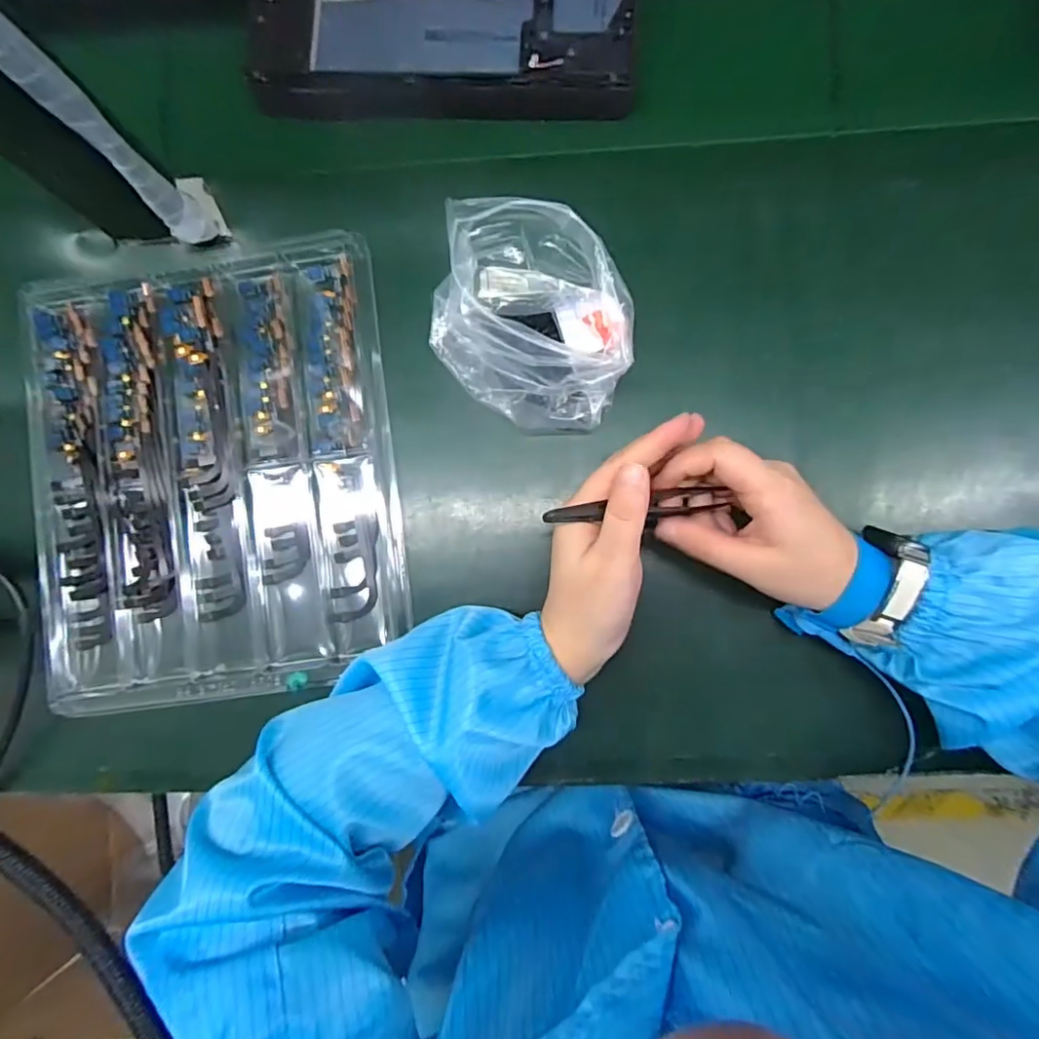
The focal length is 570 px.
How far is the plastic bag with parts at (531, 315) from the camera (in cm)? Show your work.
Edges: (528, 198), (528, 434)
Actual size ~ 13.6 cm
Size in the image = 434 - 198 = 236 px
Distance from the camera = focal length * actual size / size in the image = 570 * 13.6 / 236 = 32.8 cm
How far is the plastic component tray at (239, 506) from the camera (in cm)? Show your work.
Edges: (188, 260), (242, 697)
Actual size ~ 27.1 cm
Size in the image = sqrt((242 - 188)**2 + (697 - 260)**2) = 440 px
Distance from the camera = focal length * actual size / size in the image = 570 * 27.1 / 440 = 35.1 cm
